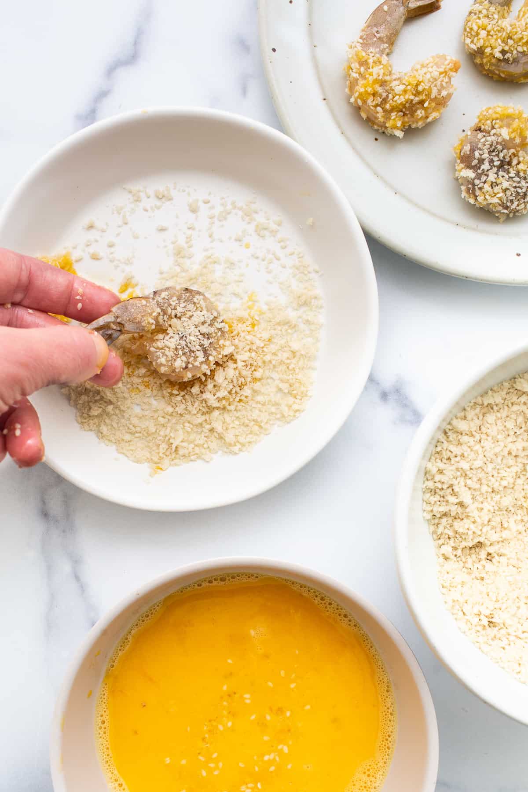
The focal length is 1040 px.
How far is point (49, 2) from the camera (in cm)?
40.8
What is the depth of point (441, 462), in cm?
37.6
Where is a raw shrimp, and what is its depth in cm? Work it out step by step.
Position in the image: (170, 331)
Edges: (96, 320), (232, 347)
Apparent size = sqrt((232 - 96)^2 + (347 - 320)^2) = 139 px
Real size ≈ 5.2 cm
Depth = focal length * real size / apparent size = 1040 * 5.2 / 139 = 38.9 cm
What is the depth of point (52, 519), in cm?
40.7
